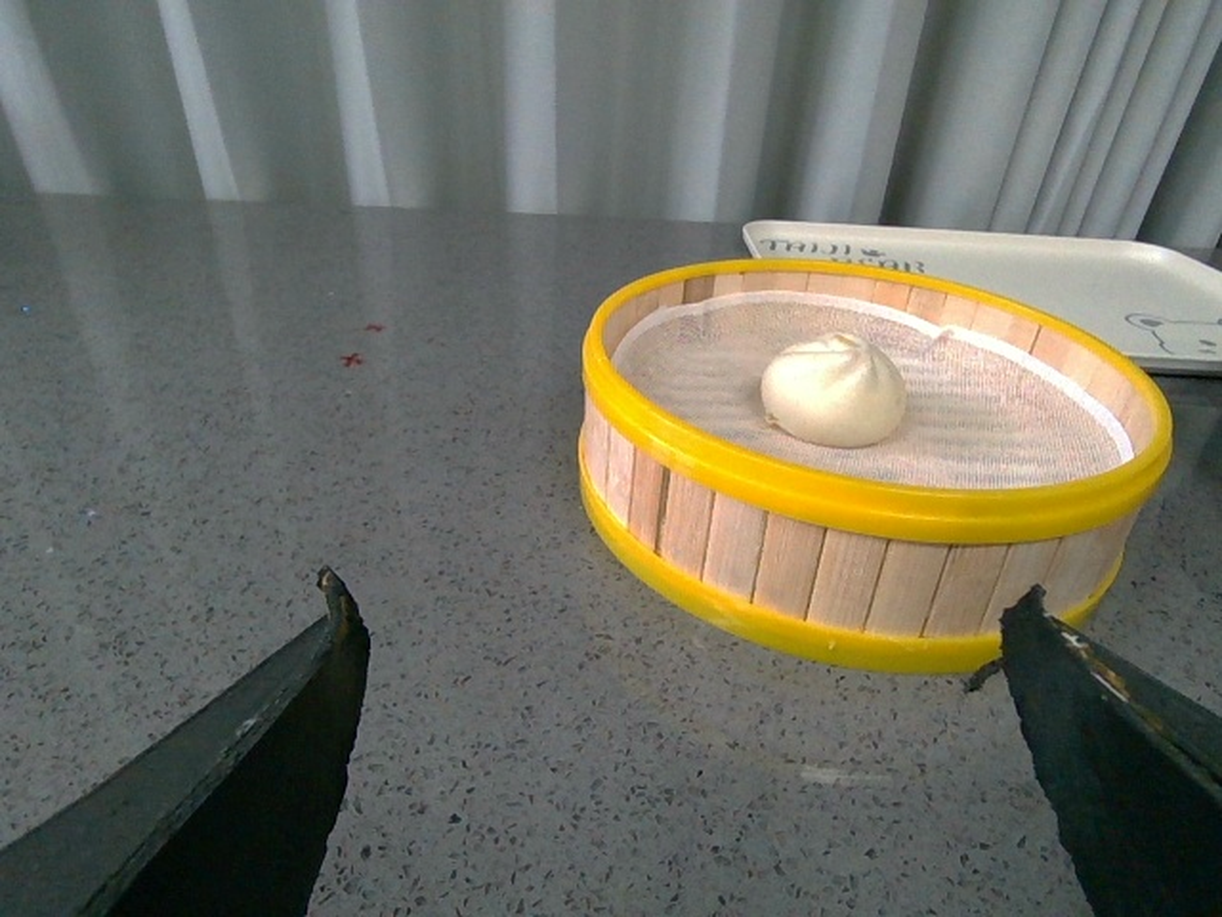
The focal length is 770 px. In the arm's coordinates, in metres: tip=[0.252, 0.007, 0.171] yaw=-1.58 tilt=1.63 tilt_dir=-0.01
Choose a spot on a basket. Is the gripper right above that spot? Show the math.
Basket: at (862, 556)
Going straight down, the gripper lands: below the picture
Error right in the picture ≈ 0.065 m
Error up in the picture ≈ 0.104 m
Picture right, in the arm's axes = (cos(yaw), sin(yaw)) = (cos(-1.58), sin(-1.58)) = (-0.009, -1.000)
Picture up, in the arm's axes = (-sin(yaw), cos(yaw)) = (1.000, -0.009)
Move = error right * picture right + error up * picture up = 0.065 * (-0.009, -1.000) + 0.104 * (1.000, -0.009) = (0.103, -0.066) m
New position = tip + move = (0.252, 0.007) + (0.103, -0.066) = (0.355, -0.059) m
Length of the move = sqrt(0.103^2 + (-0.066)^2) = 0.122 m
Lined up (within 0.02 m)? 0.122 >= 0.02, so no
